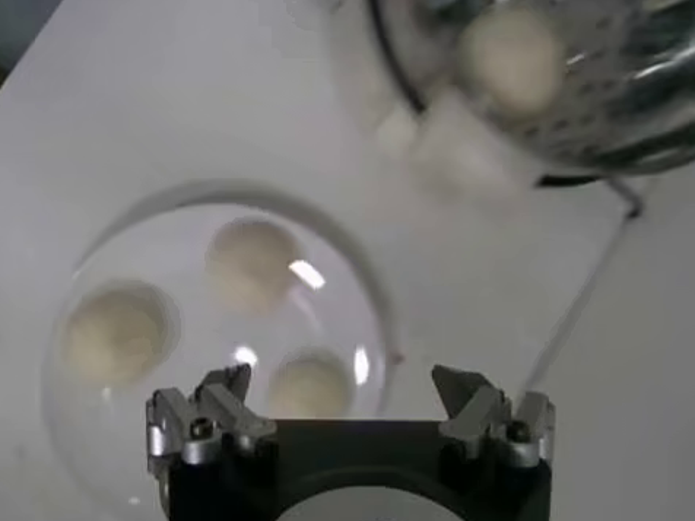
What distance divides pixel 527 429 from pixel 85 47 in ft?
1.427

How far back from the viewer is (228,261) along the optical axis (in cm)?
43.3

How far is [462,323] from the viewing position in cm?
50.2

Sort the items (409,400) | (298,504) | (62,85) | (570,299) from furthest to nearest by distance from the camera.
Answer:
(570,299) → (409,400) → (62,85) → (298,504)

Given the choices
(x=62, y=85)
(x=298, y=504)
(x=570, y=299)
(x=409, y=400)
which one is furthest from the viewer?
(x=570, y=299)

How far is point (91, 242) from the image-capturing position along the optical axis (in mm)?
410

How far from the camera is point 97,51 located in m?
0.398

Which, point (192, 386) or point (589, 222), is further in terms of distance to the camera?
point (589, 222)

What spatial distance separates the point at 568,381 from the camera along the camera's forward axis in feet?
1.768

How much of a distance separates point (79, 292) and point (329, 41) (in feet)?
1.036

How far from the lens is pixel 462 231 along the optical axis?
49.3 cm

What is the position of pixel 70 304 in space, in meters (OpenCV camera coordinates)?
(-0.242, 0.038, 0.407)

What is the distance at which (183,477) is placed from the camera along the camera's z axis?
134 mm

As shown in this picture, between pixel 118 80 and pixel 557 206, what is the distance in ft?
1.443

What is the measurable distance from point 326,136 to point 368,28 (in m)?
0.107

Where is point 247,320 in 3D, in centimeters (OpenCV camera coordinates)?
(-9.3, 5.5, 44.3)

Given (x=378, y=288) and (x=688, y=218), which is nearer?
(x=378, y=288)

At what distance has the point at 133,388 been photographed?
16.76 inches

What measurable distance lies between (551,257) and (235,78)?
1.198 ft

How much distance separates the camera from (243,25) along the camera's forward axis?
0.424m

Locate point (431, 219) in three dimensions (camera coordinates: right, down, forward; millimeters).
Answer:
(82, -40, 483)

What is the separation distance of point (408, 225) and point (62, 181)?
31.4 cm

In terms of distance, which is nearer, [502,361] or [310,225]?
[310,225]
